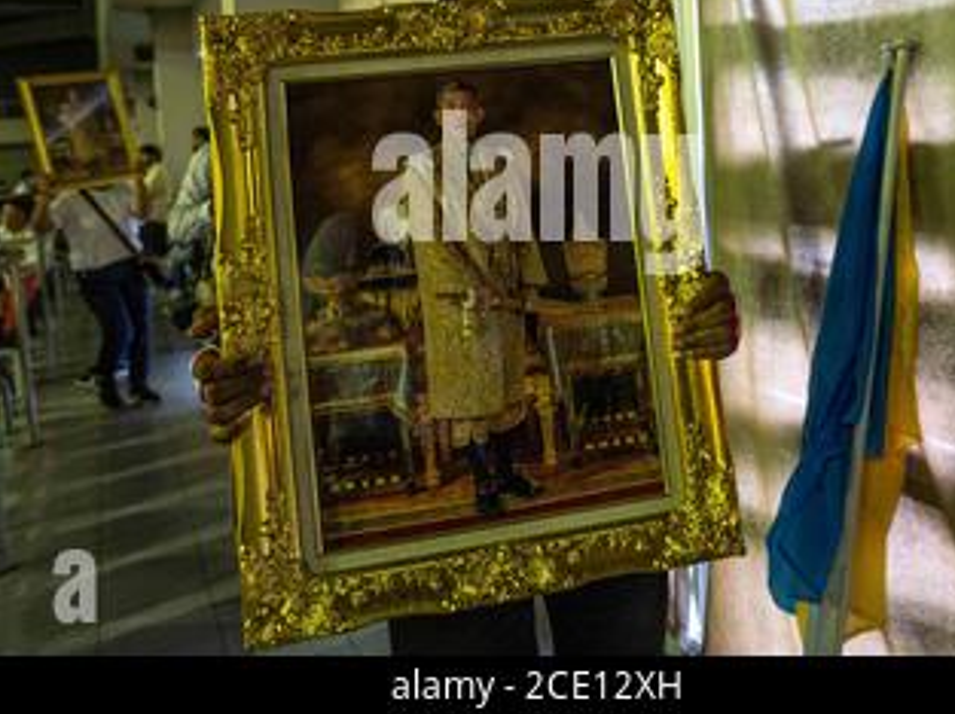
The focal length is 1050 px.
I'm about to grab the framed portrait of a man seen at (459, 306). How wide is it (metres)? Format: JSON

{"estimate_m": 0.54}

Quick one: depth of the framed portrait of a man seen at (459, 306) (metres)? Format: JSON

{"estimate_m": 1.22}

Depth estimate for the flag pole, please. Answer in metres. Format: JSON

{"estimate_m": 1.44}

